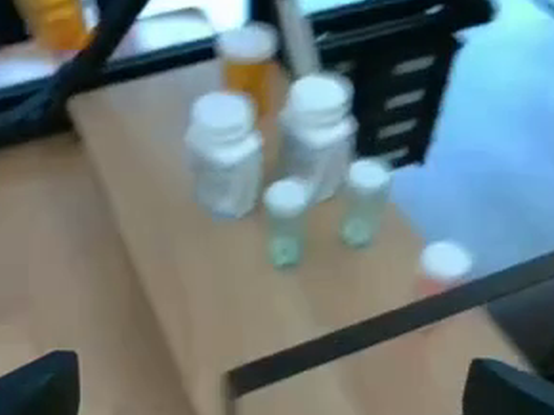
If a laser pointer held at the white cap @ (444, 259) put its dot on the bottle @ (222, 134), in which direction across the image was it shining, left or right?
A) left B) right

A

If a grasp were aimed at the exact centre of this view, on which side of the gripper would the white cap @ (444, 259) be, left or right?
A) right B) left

A

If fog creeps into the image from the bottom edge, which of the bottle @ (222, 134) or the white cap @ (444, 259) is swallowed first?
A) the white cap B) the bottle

A

